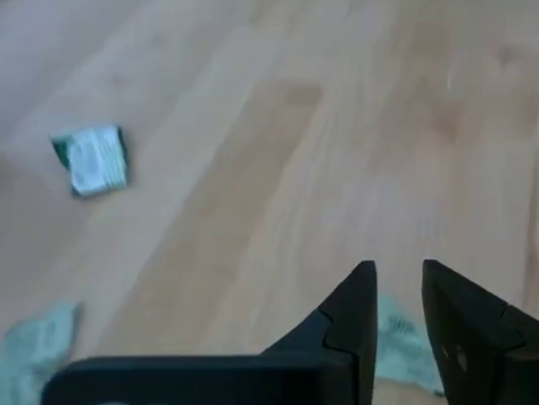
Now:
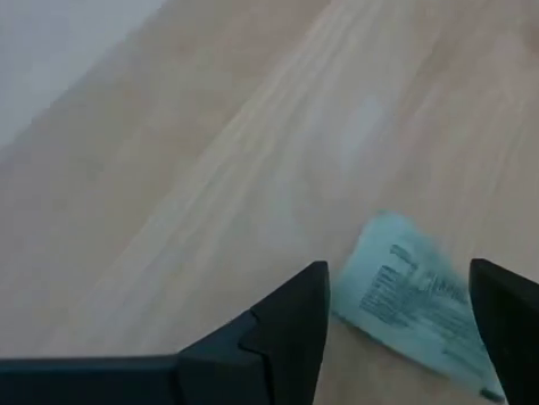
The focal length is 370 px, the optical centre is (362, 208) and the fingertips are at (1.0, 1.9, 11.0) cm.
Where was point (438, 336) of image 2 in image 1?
[403, 361]
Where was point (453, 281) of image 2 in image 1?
[408, 318]
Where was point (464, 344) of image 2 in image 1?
[419, 362]
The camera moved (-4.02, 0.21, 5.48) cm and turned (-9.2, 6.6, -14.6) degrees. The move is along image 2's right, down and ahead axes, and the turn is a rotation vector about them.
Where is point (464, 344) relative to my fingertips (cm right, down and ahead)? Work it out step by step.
Match in image 1: (419, 362)
Lens distortion: small
Corrected for the turn = (419, 362) rotated by (9.2, -6.6, 14.6) degrees = (344, 299)
Parallax in x = 344 - 464 = -120 px
Pixels from centre = 344 - 362 = -18 px
Depth = (focal length * move right - pixels from centre * move ahead) / parallax = (370 * (-4.02) - (-18) * 5.48) / (-120) = (-1487.4 - (-98.64)) / (-120) = -1388.76 / (-120) = 11.6 cm
Right of the camera = (x - centre x) * depth / focal length = (464 - 362) * 11.6 / 370 = 3.2 cm
Down from the camera = (y - centre y) * depth / focal length = (344 - 208) * 11.6 / 370 = 4.3 cm
Offset = (right, down, depth) - fingertips = (3.2, 4.3, 11.6) - (1.0, 1.9, 11.0) = (2.2, 2.4, 0.6) cm
Between the fingers? no
